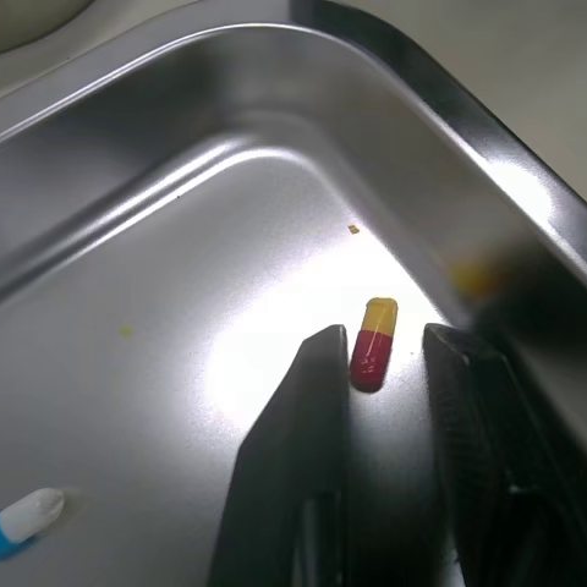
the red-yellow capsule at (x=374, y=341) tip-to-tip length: 20 millimeters
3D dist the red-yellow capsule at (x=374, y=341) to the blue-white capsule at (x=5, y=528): 78 millimeters
